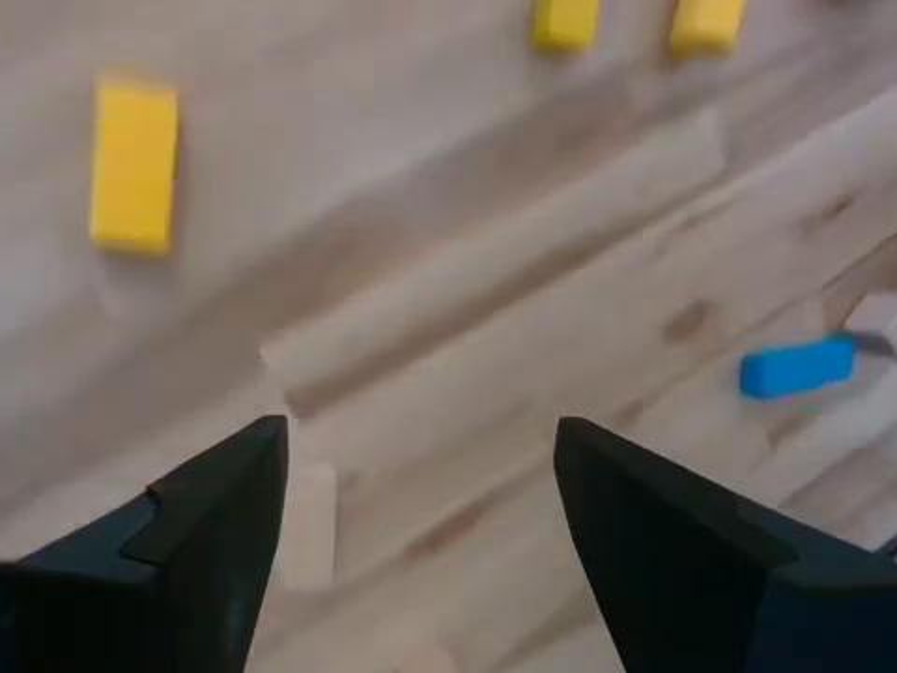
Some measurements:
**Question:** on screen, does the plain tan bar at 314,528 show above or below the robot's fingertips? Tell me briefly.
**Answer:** The plain tan bar at 314,528 appears below the robot's fingertips in the photo.

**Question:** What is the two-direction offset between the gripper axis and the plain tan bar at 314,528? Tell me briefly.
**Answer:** Shift it 4.2 centimeters left and 13.6 centimeters down.

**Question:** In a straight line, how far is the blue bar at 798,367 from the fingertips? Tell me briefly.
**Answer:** About 36.0 centimeters.

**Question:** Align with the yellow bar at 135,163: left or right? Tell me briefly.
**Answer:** I'm going with left.

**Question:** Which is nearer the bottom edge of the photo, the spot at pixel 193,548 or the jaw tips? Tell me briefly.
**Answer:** The spot at pixel 193,548 is closer to the bottom edge than the jaw tips.

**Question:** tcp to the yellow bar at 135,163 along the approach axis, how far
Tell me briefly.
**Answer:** 14.9 centimeters along the approach axis.

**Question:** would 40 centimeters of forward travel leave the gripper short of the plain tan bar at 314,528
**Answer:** No.

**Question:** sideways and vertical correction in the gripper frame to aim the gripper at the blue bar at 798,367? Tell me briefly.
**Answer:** Move 24.8 centimeters right and 8.5 centimeters down.

